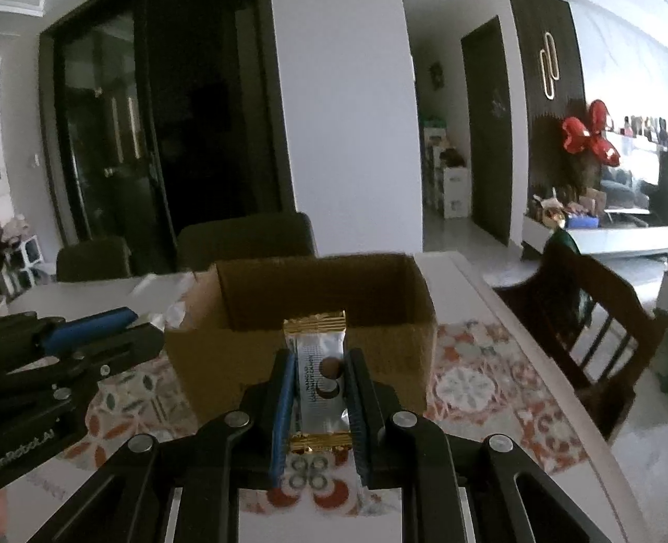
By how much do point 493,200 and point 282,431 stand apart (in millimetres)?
3254

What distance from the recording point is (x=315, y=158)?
1.379m

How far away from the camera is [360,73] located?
1218mm

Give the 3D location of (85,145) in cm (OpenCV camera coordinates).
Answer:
(-149.6, -76.7, 140.3)

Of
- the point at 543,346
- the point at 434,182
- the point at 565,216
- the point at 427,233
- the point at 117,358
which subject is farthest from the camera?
the point at 434,182

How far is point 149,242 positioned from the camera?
168.0 cm

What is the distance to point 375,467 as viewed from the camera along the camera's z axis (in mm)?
65

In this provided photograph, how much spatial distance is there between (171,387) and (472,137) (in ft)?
11.721

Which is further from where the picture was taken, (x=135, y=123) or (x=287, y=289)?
(x=135, y=123)

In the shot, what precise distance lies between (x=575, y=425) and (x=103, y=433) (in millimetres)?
567

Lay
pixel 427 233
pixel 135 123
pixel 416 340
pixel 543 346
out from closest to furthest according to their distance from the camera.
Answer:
pixel 416 340
pixel 543 346
pixel 135 123
pixel 427 233

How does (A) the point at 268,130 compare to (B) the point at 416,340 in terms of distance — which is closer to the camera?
(B) the point at 416,340

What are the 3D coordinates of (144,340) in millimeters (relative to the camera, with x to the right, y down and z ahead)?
(-91, 33, 133)

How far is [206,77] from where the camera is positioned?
1.351 m

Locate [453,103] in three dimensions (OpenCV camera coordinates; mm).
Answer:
(1463, -2017, 3302)

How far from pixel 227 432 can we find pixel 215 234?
2.570 ft

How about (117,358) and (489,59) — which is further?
(489,59)

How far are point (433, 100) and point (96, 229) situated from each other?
414.2 centimetres

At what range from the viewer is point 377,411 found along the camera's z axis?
82 mm

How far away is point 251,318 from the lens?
39.6 cm

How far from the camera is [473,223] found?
3.372 m

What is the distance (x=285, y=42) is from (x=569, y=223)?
2110mm

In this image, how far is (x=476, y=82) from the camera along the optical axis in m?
2.659
